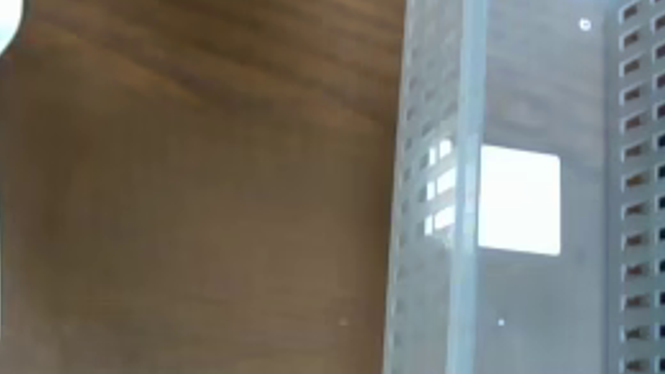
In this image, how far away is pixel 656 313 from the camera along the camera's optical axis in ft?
1.16

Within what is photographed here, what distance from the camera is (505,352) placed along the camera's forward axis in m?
0.36

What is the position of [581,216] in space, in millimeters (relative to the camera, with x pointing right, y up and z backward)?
(110, -14, -386)

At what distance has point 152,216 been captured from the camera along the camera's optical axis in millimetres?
325

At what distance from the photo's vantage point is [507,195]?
37.6 cm

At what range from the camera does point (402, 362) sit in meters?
0.32

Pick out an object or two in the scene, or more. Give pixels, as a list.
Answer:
- clear container (430,306)

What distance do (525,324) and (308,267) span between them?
0.325ft

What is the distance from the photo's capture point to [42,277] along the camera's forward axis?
306 mm

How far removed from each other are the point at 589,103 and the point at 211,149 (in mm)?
180

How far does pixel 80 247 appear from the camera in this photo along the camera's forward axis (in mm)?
313

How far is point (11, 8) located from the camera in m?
0.32

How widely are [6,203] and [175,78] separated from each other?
0.280 feet

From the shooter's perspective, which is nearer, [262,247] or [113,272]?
[113,272]

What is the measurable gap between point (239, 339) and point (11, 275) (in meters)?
0.09

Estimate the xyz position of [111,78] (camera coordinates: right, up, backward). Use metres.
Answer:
(-0.090, 0.044, -0.333)

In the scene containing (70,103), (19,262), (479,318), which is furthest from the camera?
(479,318)

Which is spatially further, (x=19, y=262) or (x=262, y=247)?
(x=262, y=247)
